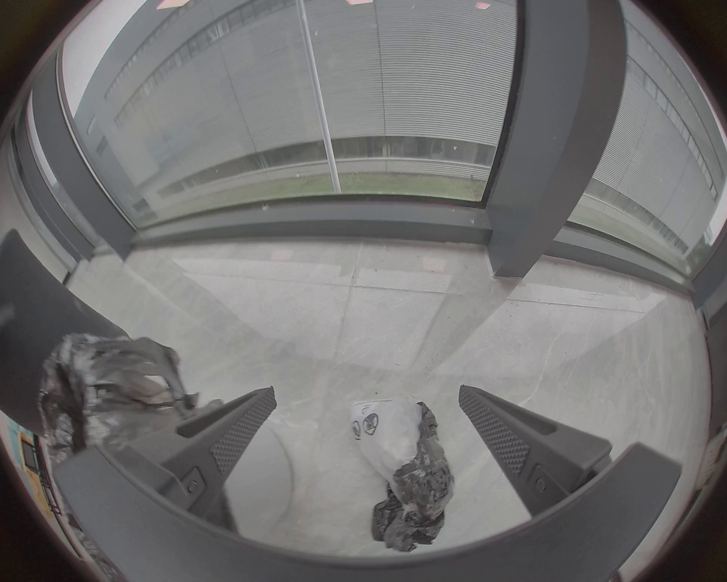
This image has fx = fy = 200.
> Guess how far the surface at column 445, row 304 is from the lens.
30.3 centimetres.
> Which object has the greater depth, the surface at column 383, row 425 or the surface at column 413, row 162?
The surface at column 413, row 162.
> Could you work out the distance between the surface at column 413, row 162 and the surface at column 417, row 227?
12.7 centimetres.
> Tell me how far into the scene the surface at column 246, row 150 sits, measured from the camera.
33.8 centimetres.
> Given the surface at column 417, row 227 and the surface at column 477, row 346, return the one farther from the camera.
The surface at column 417, row 227.
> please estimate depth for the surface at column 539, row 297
28.7 centimetres.
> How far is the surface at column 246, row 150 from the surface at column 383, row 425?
54.9 centimetres.
